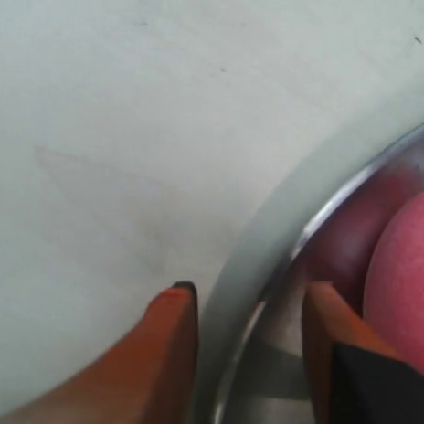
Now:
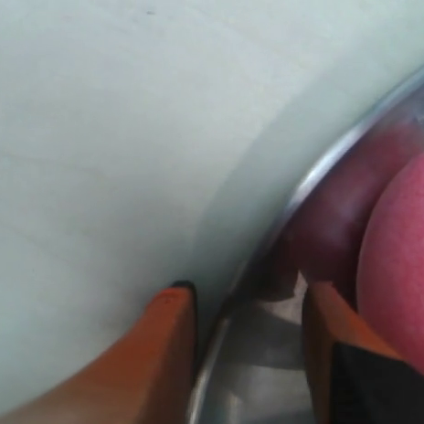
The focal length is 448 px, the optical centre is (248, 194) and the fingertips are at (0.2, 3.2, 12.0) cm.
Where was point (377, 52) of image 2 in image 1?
[392, 109]
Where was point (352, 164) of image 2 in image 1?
[362, 199]
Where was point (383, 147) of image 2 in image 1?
[389, 187]
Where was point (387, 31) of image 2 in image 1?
[401, 93]
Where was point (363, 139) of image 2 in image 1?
[372, 177]
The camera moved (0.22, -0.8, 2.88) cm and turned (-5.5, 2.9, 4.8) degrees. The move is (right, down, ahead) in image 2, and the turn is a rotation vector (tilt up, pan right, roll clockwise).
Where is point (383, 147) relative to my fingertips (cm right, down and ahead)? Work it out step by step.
Same point in image 1: (389, 187)
Lens distortion: small
With the camera's turn undone = (389, 187) rotated by (5.5, -2.9, -4.8) degrees = (363, 133)
Shift in x = 363 - 383 = -20 px
Pixels from centre = 363 - 248 = 115 px
Depth = (focal length · move right - pixels from centre · move ahead) / shift = (448 · 0.22 - 115 · 2.88) / (-20) = (98.56 - 331.2) / (-20) = -232.64 / (-20) = 11.6 cm
Right of the camera = (x - centre x) · depth / focal length = (383 - 248) · 11.6 / 448 = 3.5 cm
Down from the camera = (y - centre y) · depth / focal length = (147 - 194) · 11.6 / 448 = -1.2 cm
Offset = (right, down, depth) - fingertips = (3.5, -1.2, 11.6) - (0.2, 3.2, 12.0) = (3.3, -4.4, -0.4) cm
Would the fingertips close on that exact spot? no
